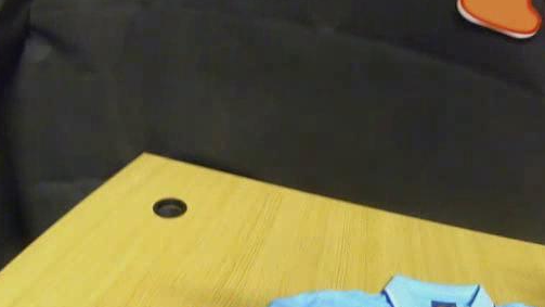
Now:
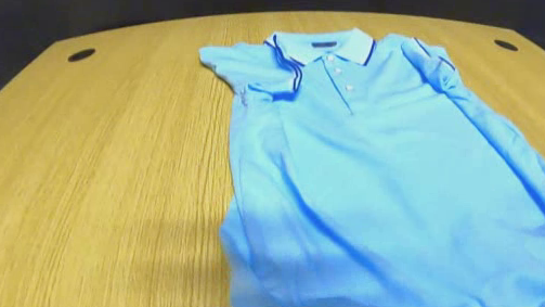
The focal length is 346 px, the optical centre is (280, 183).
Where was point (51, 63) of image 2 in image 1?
[131, 195]
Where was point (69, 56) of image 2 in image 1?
[158, 200]
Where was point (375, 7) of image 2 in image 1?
[501, 227]
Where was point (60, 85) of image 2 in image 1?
[134, 250]
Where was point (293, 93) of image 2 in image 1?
out of view
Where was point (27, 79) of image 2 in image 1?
[98, 208]
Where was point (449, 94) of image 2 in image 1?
out of view
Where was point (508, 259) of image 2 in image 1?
out of view
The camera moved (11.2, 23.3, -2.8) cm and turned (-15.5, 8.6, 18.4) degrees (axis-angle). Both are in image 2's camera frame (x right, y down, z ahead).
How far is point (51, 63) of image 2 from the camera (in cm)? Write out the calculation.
Match in image 1: (131, 195)
Lens distortion: too large to triangulate
Depth ≈ 51.7 cm
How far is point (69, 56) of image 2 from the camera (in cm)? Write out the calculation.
Match in image 1: (158, 200)
Lens distortion: too large to triangulate
Depth ≈ 52.8 cm
